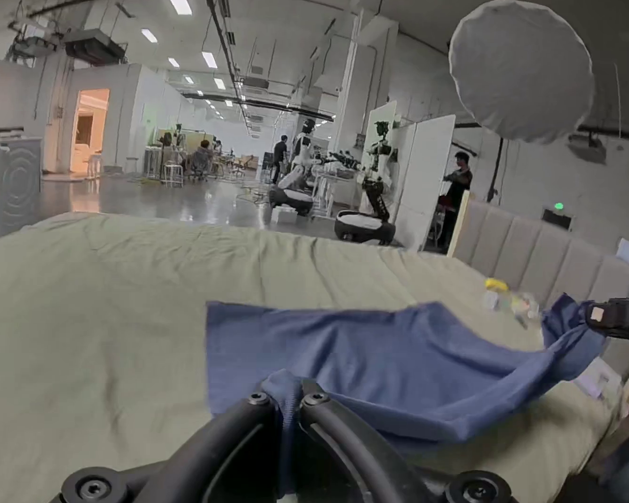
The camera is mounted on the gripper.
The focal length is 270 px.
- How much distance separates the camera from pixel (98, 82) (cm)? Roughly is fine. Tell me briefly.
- The camera sees pixel (98, 82) at a depth of 454 cm.
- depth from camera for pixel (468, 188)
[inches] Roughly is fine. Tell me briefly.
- Along the camera's viewing axis, pixel (468, 188) is 157 in out.
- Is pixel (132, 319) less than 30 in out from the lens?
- yes
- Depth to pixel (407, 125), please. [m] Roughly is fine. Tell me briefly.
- From where the picture was taken, pixel (407, 125) is about 3.76 m away.
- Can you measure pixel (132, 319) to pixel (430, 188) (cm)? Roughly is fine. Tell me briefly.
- Between pixel (132, 319) and pixel (430, 188), the distance is 323 cm.
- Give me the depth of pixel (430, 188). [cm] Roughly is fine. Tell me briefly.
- Seen from the camera, pixel (430, 188) lies at a depth of 298 cm.
